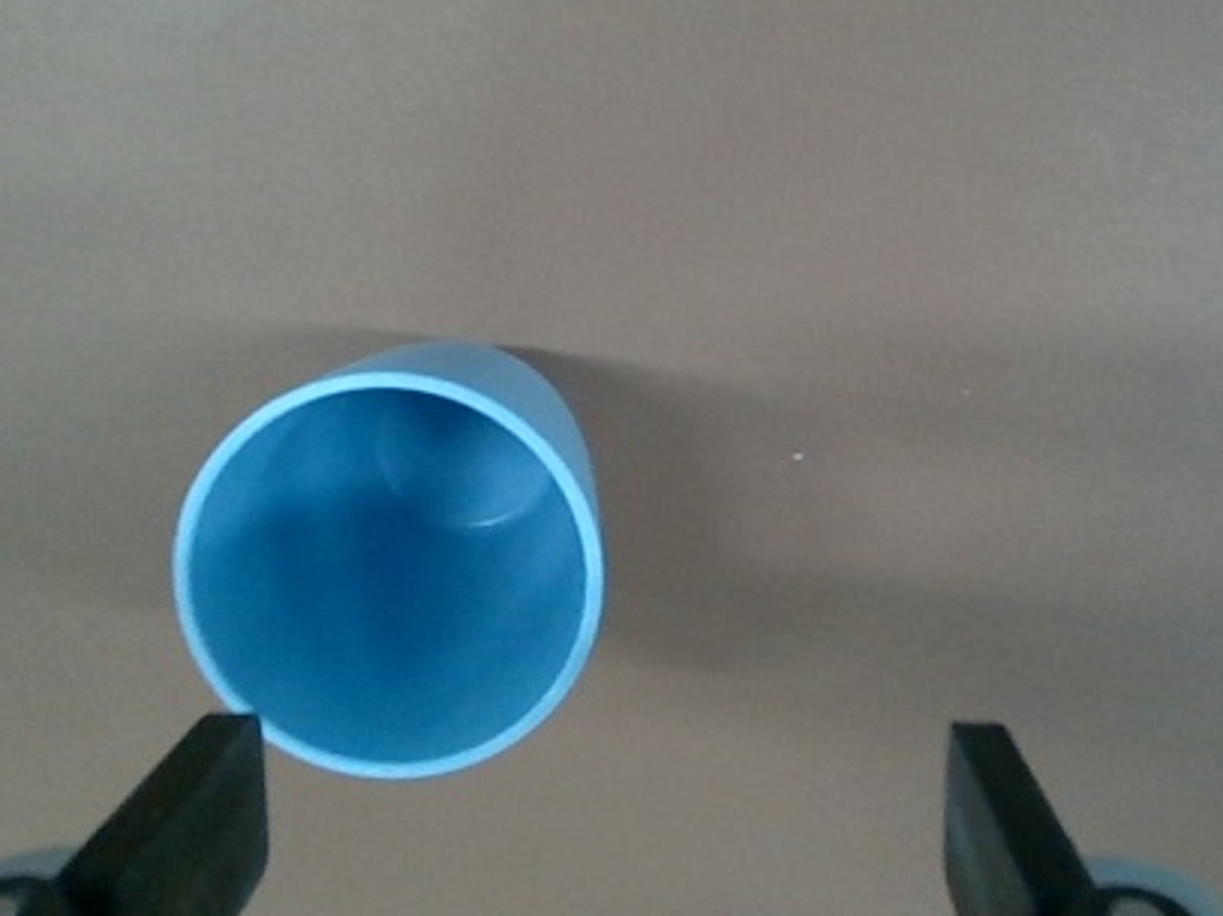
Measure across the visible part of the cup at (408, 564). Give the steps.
True size ≈ 8.0 cm
Opposite edges: (189, 638), (596, 502)
Apparent size = √((596 - 189)² + (638 - 502)²) = 429 px
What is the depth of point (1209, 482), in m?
0.324
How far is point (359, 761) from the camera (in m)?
0.222
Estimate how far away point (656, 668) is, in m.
0.330
